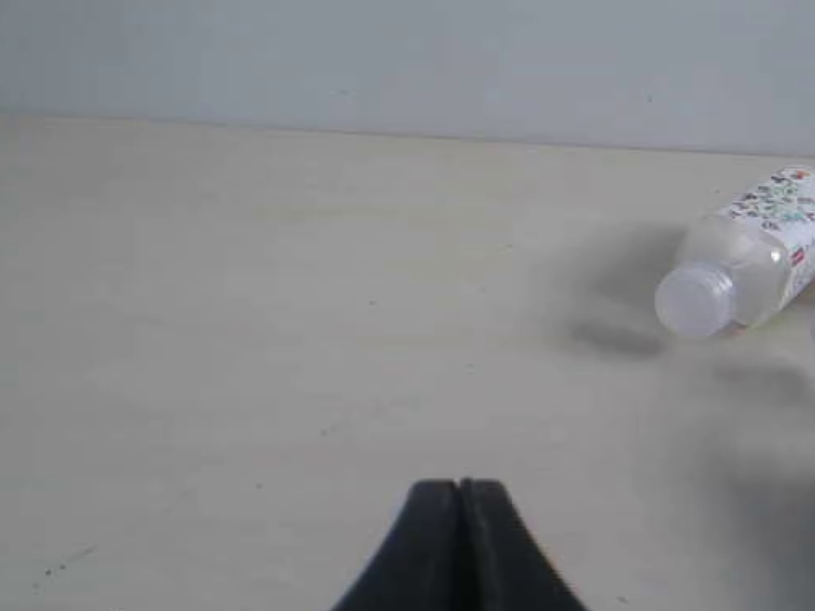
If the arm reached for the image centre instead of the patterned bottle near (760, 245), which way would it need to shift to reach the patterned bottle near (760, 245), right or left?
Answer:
right
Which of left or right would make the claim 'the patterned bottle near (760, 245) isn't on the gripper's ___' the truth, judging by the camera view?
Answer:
left
